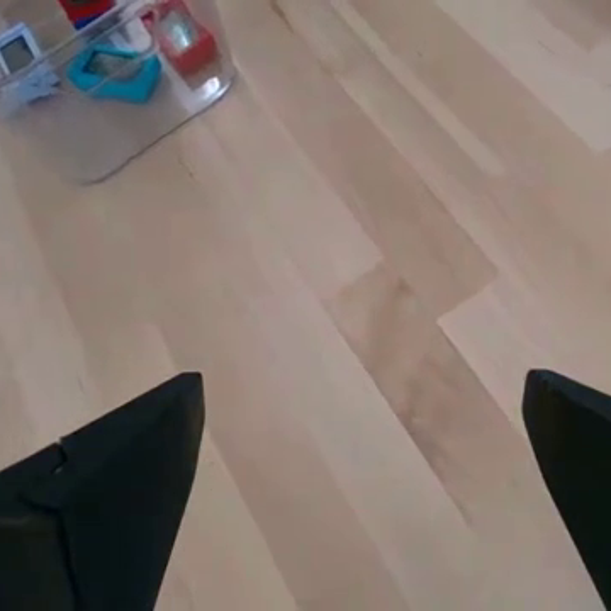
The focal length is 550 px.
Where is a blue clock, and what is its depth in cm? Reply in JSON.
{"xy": [107, 73], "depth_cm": 41.3}
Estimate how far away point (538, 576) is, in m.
0.257
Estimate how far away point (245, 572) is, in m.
0.281
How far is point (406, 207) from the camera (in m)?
0.340
